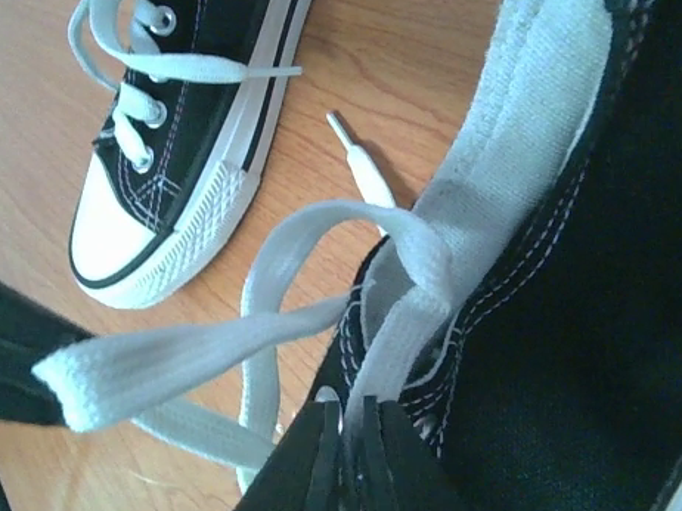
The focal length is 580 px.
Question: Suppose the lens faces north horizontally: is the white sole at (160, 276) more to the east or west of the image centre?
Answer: West

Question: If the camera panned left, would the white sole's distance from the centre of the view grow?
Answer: No

